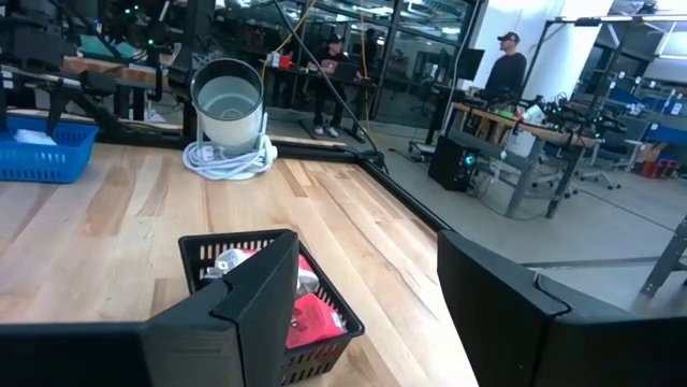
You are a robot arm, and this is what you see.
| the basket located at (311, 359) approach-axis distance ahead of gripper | 10 centimeters |
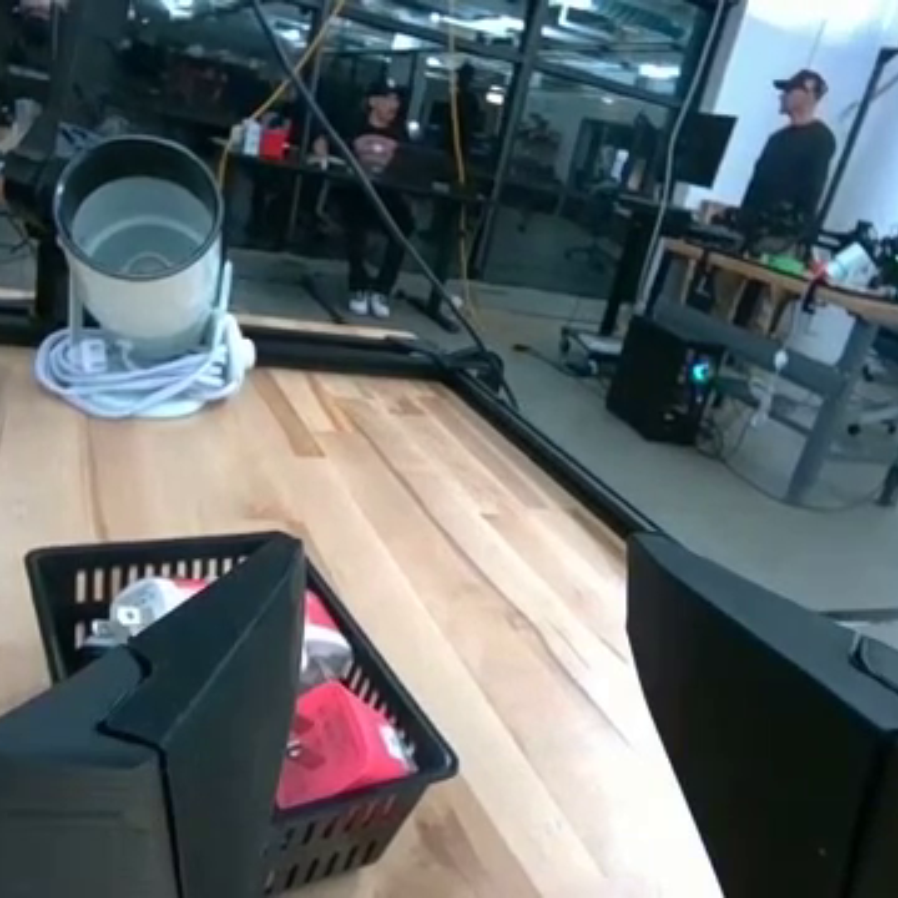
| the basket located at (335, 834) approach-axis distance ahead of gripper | 10 centimeters |
